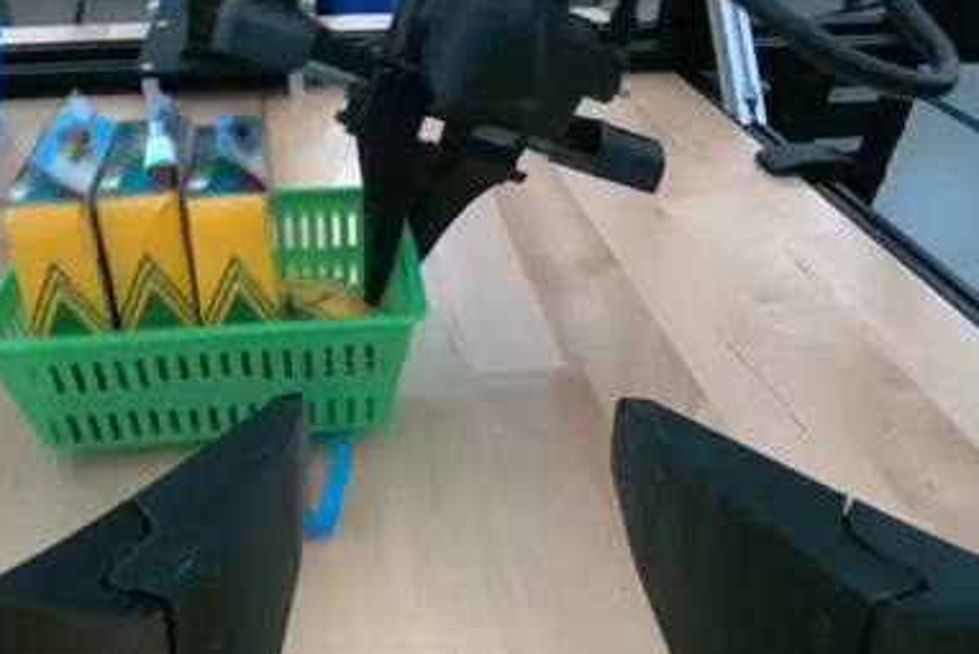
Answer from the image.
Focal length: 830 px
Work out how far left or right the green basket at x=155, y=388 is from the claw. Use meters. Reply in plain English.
Just about 0.092 m to the left.

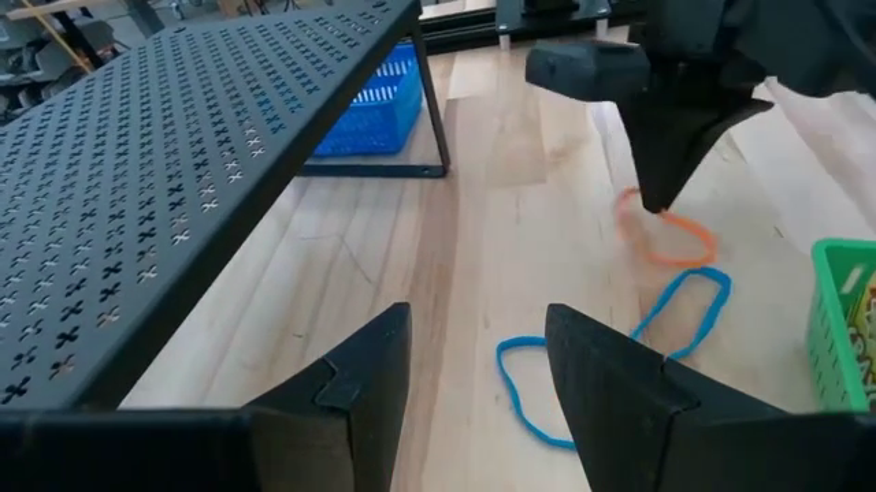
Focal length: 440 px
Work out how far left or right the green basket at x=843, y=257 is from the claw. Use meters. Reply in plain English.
Just about 0.158 m to the right.

